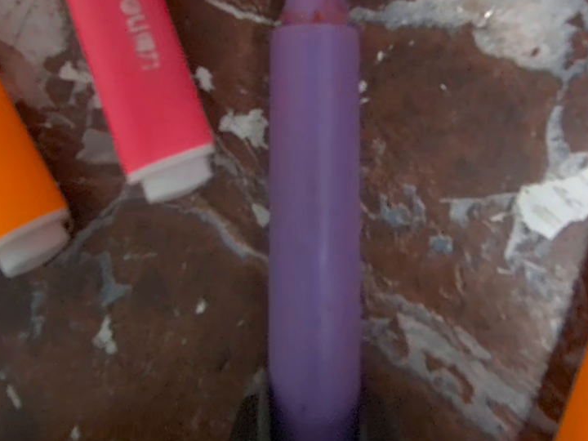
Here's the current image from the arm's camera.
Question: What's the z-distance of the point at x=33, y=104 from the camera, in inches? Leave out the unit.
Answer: 4.2

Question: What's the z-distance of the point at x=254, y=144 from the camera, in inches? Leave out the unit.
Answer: 4.0

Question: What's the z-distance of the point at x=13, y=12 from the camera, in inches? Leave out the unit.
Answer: 4.2

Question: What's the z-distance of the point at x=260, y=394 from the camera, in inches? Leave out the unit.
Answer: 3.8

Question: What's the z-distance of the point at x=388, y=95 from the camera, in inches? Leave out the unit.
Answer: 3.8

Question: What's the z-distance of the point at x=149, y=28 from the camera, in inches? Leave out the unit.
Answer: 3.5

